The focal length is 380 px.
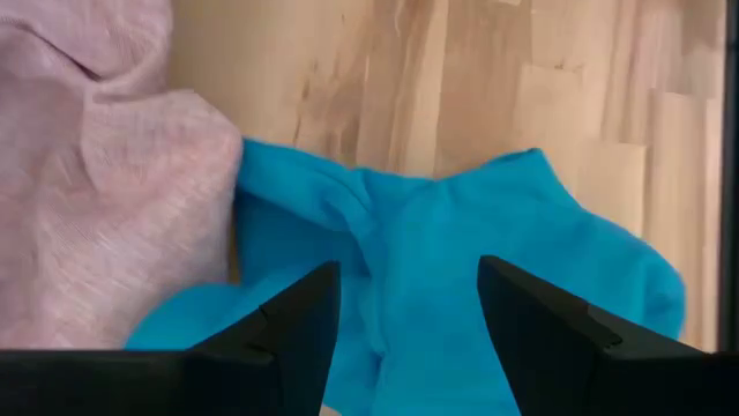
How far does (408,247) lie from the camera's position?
0.467 feet

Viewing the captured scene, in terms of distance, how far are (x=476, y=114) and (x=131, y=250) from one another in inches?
7.16

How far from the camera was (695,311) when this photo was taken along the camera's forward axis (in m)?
0.227

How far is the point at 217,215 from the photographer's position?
15.1 centimetres

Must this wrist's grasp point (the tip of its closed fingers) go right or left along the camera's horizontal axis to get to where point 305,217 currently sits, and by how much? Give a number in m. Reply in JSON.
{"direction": "left", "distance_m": 0.039}

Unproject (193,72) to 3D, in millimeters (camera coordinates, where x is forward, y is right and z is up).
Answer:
(192, -93, 72)

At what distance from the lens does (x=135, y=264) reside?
132 millimetres

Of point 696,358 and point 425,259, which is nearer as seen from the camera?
point 696,358

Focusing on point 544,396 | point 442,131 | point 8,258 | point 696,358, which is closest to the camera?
point 696,358

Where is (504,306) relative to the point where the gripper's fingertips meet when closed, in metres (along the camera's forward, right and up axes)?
(-0.020, 0.021, -0.004)

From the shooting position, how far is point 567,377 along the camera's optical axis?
6.7 centimetres

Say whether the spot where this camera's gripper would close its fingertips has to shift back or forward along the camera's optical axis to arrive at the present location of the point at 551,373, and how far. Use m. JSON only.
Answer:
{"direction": "back", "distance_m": 0.038}

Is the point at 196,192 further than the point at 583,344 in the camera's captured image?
Yes

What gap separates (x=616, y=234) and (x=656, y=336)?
0.103 m

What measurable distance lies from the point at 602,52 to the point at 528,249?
0.548ft

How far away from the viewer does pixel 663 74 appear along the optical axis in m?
0.241

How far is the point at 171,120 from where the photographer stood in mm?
140

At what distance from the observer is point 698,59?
0.808 ft

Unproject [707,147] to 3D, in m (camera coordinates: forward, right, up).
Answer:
(0.241, 0.218, 0.042)

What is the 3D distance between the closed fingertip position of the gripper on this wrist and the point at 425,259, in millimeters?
33

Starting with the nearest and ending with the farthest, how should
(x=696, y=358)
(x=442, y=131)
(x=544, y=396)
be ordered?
1. (x=696, y=358)
2. (x=544, y=396)
3. (x=442, y=131)

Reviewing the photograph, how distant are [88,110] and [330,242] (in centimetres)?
10.2

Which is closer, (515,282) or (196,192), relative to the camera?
(515,282)

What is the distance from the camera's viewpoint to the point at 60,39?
0.142 metres

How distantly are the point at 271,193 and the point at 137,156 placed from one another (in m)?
0.052

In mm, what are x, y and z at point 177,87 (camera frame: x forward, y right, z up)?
(190, -100, 64)
